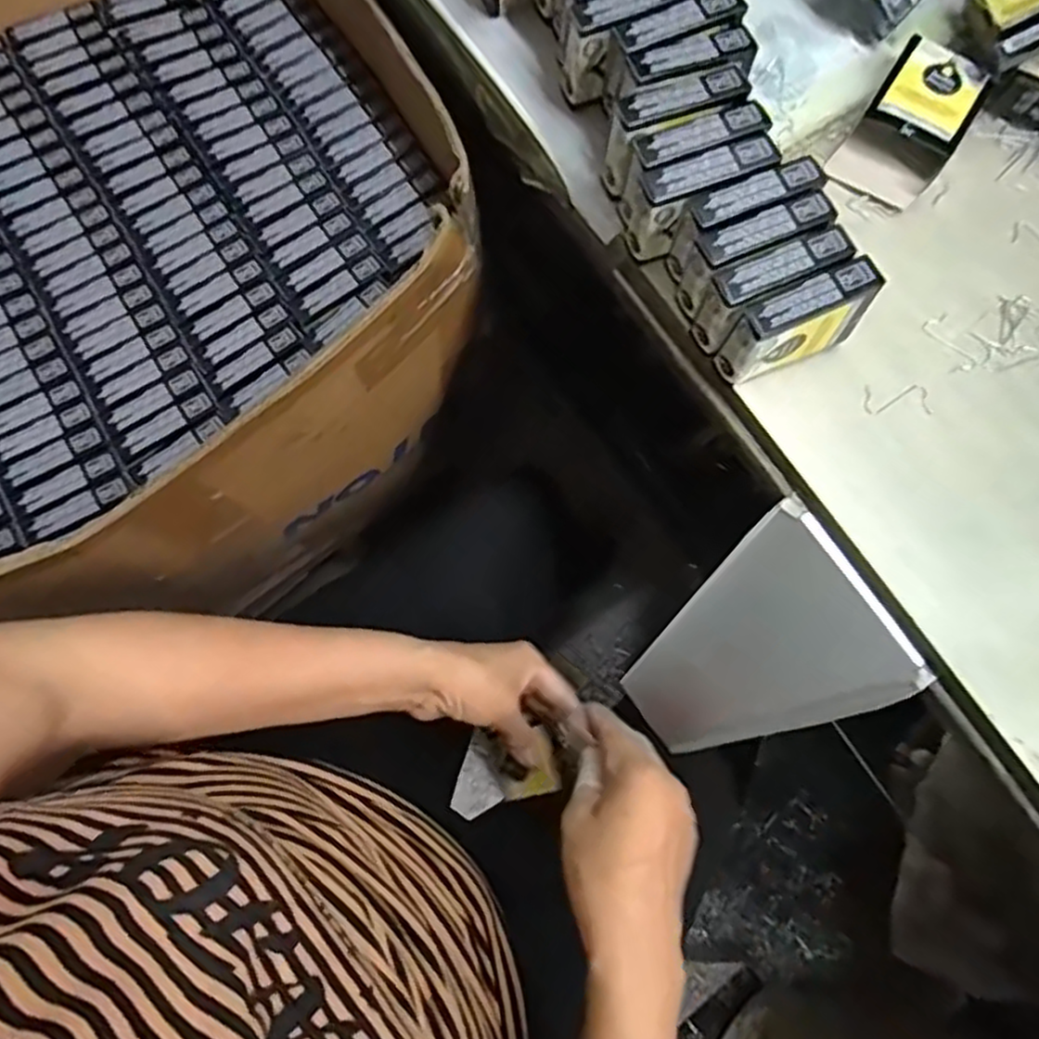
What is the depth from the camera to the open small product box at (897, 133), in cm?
42.8
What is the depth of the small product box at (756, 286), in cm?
38.4
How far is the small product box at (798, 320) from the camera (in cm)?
37.9
